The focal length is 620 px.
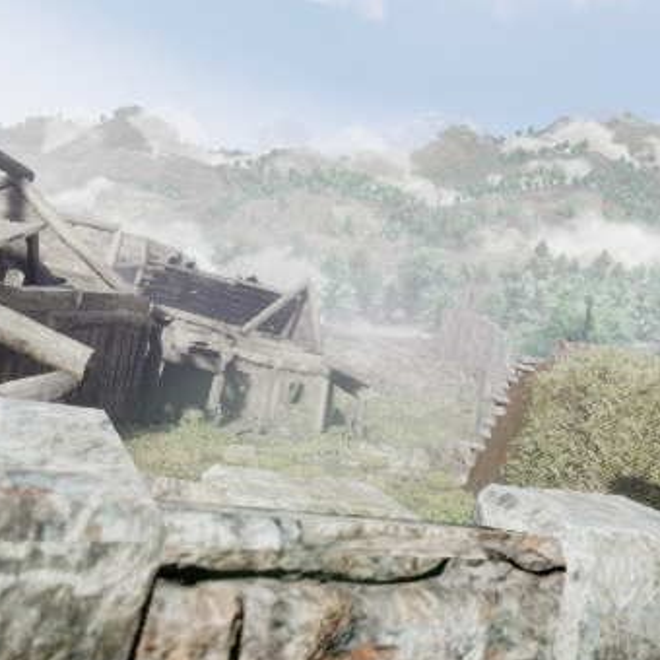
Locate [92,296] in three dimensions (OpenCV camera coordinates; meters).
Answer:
(-5.08, -0.86, 14.02)

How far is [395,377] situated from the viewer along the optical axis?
45512mm

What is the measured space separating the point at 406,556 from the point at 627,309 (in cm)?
4748

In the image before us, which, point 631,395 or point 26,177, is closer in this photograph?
point 631,395

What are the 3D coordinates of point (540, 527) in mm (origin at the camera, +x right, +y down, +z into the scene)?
(379, 338, 1155)

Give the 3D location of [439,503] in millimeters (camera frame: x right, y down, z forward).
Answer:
(2043, 3017, 11864)

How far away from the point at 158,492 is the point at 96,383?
1460cm

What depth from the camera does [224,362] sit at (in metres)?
24.1

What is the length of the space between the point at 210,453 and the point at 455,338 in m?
55.4

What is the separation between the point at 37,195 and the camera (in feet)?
58.8

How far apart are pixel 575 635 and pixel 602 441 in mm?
11059

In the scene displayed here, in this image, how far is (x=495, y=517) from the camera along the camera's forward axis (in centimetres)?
125

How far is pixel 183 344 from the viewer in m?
22.8

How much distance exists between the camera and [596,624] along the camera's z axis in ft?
3.62

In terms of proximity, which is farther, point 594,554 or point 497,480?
point 497,480

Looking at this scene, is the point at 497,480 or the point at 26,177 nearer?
the point at 497,480

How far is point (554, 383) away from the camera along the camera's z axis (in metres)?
12.9

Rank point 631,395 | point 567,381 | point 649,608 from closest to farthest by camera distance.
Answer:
point 649,608
point 631,395
point 567,381

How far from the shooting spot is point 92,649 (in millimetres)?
721

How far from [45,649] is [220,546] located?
0.19 meters

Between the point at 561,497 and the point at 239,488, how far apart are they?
1.00 m

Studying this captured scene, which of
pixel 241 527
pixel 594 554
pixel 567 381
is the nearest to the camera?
pixel 241 527

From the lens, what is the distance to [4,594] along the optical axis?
67cm
